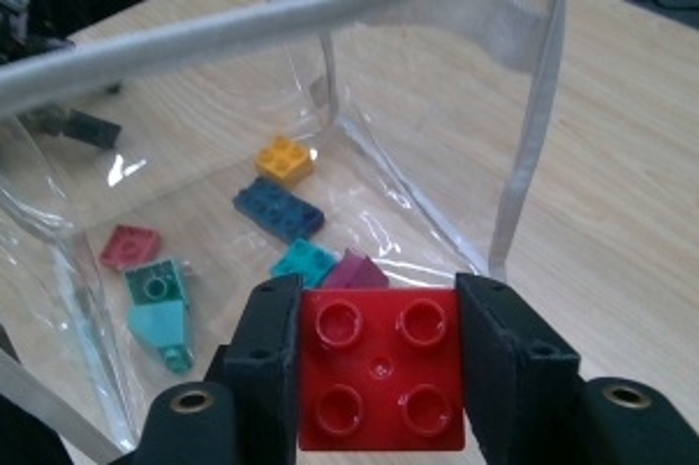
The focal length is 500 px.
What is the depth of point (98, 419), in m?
0.291
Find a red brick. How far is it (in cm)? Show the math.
Location: (378, 371)
Edge pixels: (381, 290), (381, 449)
Size in the image = 449 - 290 = 159 px
Real size: about 3.0 cm
Distance = focal length * real size / size in the image = 500 * 3.0 / 159 = 9.4 cm
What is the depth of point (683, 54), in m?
0.434
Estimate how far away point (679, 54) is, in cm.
43.4
